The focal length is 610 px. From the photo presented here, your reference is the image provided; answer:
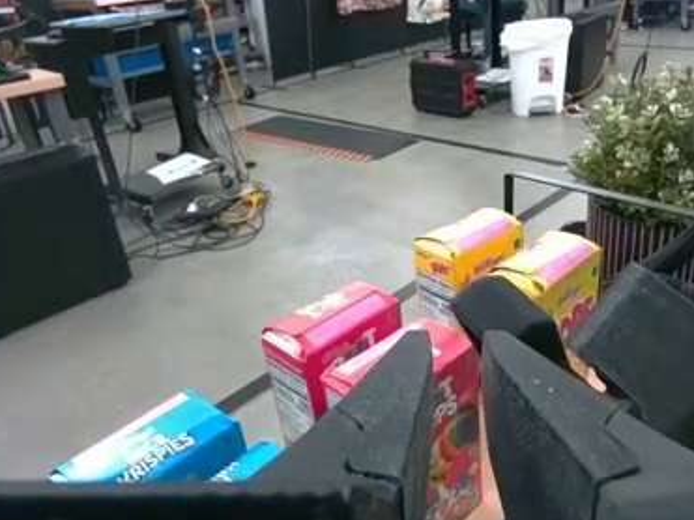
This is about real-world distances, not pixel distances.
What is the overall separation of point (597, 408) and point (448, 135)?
3.92 metres

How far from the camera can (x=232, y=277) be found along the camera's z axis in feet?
8.33

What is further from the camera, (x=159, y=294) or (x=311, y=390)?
(x=159, y=294)

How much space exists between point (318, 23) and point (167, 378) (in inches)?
177.16

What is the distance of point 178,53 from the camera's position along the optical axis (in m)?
3.40

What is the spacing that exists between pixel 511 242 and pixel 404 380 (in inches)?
14.16

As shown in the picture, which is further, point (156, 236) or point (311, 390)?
point (156, 236)

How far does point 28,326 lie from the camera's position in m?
2.38

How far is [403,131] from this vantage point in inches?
158.79

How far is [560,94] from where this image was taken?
3984 millimetres

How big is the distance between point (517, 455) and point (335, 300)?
278mm

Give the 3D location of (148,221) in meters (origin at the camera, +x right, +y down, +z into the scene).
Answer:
(-0.982, -0.193, 3.123)

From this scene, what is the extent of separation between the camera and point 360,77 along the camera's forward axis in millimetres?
5563

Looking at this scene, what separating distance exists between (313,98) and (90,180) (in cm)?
297.6

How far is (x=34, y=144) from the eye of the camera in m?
2.84

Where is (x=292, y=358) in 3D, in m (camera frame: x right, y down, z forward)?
(-0.028, 0.052, 0.326)

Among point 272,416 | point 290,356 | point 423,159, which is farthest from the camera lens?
point 423,159

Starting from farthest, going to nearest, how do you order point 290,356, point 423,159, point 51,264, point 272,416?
point 423,159 > point 51,264 > point 272,416 > point 290,356

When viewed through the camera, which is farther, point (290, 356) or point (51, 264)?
point (51, 264)

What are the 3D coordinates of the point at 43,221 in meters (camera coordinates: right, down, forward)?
(-1.117, -0.143, 2.345)

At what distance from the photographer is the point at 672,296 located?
5.95 inches

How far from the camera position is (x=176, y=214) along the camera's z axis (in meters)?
3.13

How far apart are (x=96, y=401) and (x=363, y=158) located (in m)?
2.21
